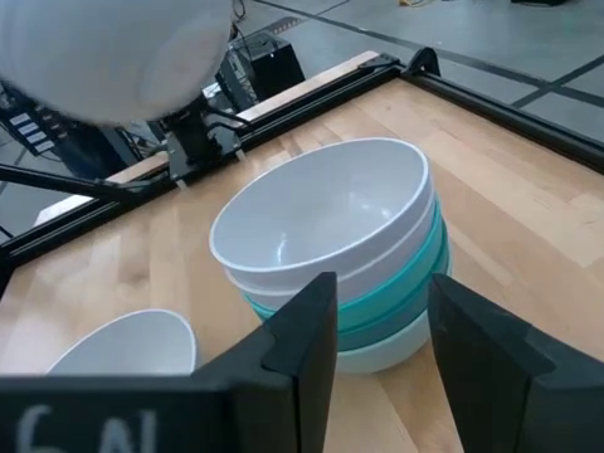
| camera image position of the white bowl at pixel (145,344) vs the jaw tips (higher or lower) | Lower |
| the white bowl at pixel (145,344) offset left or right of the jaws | Left: 19cm |
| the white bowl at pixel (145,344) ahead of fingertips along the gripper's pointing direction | 20cm |
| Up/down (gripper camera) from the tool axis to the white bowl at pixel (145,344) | Down |
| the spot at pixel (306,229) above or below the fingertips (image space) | Above |
